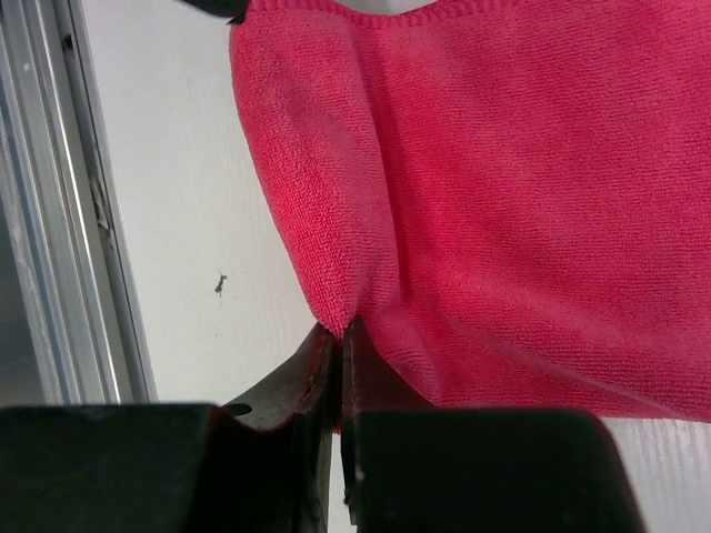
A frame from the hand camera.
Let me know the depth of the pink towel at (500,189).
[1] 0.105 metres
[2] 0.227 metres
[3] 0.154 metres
[3]
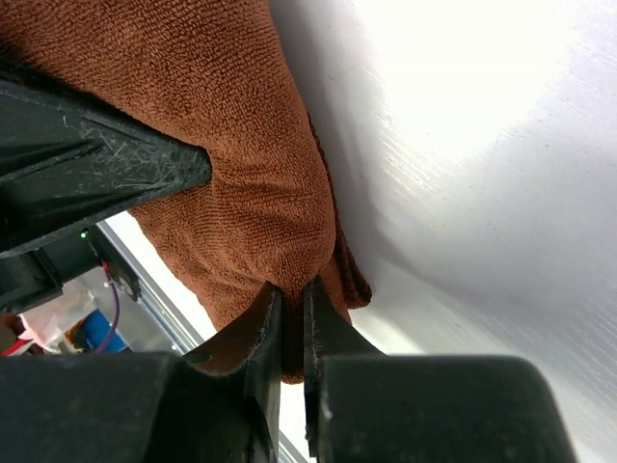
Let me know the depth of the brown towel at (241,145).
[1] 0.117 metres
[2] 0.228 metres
[1]
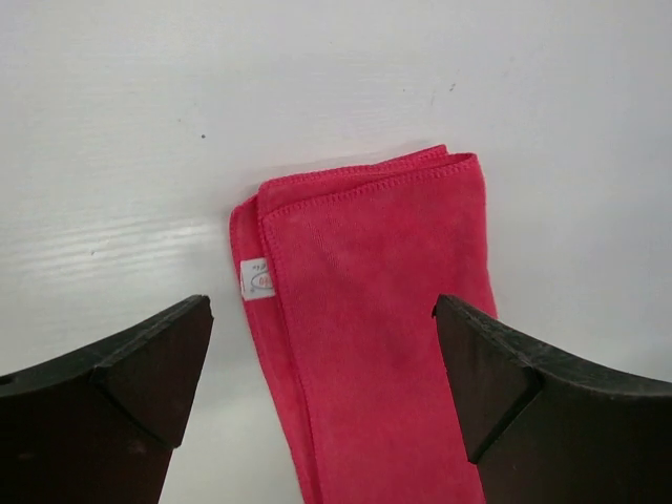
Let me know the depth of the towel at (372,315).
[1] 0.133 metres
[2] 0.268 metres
[2]
